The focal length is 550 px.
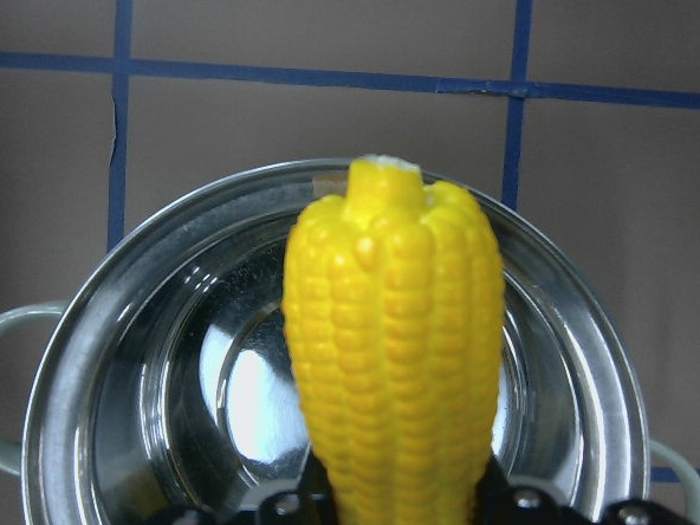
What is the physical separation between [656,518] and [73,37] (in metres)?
0.368

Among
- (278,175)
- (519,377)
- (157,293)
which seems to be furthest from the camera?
(519,377)

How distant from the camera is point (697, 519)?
0.739 feet

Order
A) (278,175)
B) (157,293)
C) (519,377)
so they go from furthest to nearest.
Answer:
(519,377) > (157,293) > (278,175)

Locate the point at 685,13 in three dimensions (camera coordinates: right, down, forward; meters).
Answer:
(0.208, -0.155, 0.335)

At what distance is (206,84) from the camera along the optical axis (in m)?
0.333

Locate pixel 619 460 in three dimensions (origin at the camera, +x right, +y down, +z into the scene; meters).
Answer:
(0.106, 0.078, 0.215)

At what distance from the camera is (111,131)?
1.095 feet

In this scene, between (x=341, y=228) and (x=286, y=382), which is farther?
(x=286, y=382)

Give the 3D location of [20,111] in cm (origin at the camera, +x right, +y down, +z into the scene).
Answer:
(-20.0, -9.2, 33.2)

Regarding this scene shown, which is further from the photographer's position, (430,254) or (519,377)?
(519,377)

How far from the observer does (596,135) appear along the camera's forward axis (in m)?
0.338

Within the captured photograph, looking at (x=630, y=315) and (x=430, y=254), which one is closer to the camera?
(x=430, y=254)

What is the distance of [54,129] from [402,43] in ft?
0.715

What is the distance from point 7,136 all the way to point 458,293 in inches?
12.91

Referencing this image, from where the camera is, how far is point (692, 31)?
1.103 feet

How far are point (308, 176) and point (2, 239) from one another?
23.9cm

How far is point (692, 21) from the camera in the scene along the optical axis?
0.336 meters

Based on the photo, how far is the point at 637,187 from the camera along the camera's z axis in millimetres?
340

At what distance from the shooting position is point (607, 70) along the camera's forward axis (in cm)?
33.6

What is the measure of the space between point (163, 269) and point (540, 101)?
24.8 centimetres

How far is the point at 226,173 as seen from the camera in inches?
13.27

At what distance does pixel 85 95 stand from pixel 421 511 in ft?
1.025
